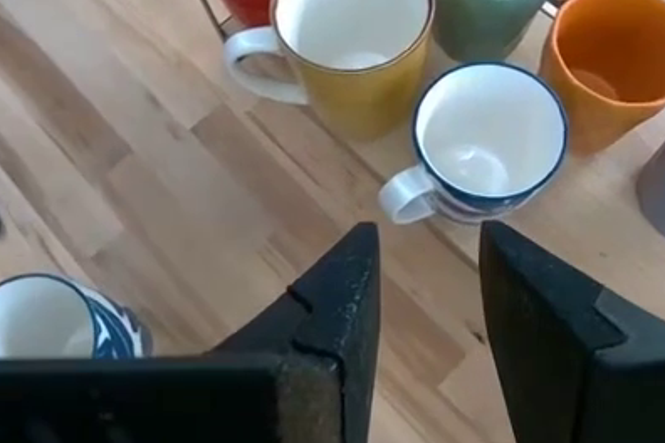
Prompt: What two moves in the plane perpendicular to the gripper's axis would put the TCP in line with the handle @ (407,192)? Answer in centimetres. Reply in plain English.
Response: To line the gripper up with the handle @ (407,192) in its own frame, it should move 0.3 cm right and 6.9 cm down.

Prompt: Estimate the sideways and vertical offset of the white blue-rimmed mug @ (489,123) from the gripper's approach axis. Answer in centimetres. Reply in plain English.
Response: In gripper coordinates, pointing the fingers straight at the white blue-rimmed mug @ (489,123) calls for a shift of 6.0 cm right and 5.2 cm down.

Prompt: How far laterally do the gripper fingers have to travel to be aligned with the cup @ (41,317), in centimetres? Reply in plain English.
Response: The side-to-side move that centers the gripper on the cup @ (41,317) is 22.2 cm left.

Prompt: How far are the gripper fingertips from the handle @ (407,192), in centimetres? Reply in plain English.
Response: The Euclidean distance from the gripper fingertips to the handle @ (407,192) is 18.7 cm.

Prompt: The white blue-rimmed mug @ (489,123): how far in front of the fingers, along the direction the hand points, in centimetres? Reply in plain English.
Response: The along-axis distance from the fingertips to the white blue-rimmed mug @ (489,123) works out to 24.5 cm.

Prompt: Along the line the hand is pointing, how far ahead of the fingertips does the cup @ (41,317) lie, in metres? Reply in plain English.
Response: Depth-wise, along the approach, the cup @ (41,317) lies in front of the fingers by 0.181 m.

